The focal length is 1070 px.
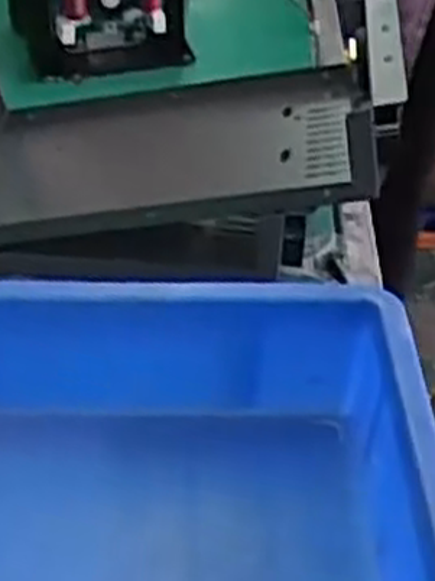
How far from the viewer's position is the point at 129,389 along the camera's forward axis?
1.834ft

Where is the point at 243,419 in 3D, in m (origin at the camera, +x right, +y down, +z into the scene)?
(0.014, 0.069, 0.566)

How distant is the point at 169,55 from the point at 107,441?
0.496m

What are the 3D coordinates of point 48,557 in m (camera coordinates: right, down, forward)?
(-0.080, 0.125, 0.493)

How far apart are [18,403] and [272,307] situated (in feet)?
0.469

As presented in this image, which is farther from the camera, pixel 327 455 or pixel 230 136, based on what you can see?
pixel 230 136

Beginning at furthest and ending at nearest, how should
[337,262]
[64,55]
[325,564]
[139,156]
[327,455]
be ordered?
1. [64,55]
2. [139,156]
3. [337,262]
4. [327,455]
5. [325,564]

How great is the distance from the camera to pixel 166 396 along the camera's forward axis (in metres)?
0.562

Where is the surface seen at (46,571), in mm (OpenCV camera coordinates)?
(-80, 130, 485)

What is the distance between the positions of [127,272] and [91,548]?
0.220 metres

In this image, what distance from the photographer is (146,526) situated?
51.4 cm

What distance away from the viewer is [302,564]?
49.3cm

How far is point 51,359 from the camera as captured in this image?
55.0 centimetres

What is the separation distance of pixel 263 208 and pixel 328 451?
16.4 centimetres

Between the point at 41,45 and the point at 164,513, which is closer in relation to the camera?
the point at 164,513

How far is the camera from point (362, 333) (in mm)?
534

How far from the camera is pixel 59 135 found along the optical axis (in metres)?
0.803

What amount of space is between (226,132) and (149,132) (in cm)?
6.1

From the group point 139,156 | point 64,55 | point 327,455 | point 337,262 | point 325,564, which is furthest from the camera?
point 64,55

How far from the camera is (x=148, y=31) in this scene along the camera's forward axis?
3.132 ft

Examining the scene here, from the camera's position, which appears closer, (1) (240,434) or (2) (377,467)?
(2) (377,467)

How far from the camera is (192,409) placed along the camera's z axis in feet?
1.853

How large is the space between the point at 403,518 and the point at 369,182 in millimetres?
235
